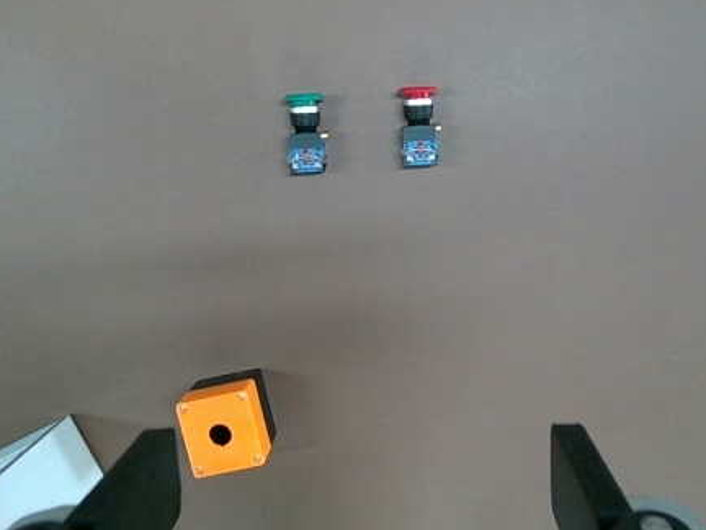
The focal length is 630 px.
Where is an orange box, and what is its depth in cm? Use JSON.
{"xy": [227, 426], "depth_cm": 61.9}
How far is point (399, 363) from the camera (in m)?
0.68
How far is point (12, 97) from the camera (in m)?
0.64
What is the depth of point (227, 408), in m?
0.62
